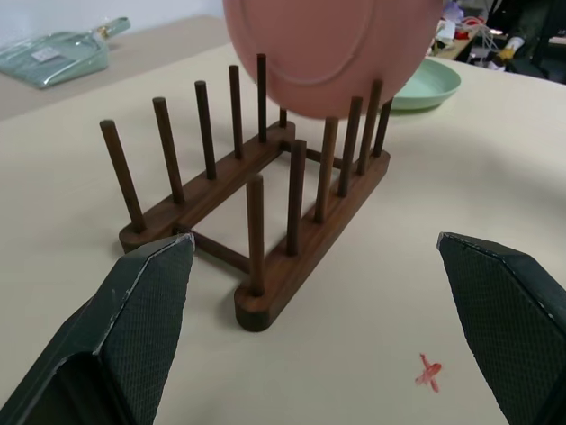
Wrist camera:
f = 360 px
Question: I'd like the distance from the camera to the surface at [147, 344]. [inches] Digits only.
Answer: 2.7

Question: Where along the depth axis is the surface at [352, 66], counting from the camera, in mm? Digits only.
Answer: 263

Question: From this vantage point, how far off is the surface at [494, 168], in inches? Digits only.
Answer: 13.5

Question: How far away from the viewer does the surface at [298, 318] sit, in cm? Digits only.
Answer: 20.8

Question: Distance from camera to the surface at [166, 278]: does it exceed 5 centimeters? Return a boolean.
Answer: true

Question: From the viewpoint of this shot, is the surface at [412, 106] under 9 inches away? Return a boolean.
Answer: false

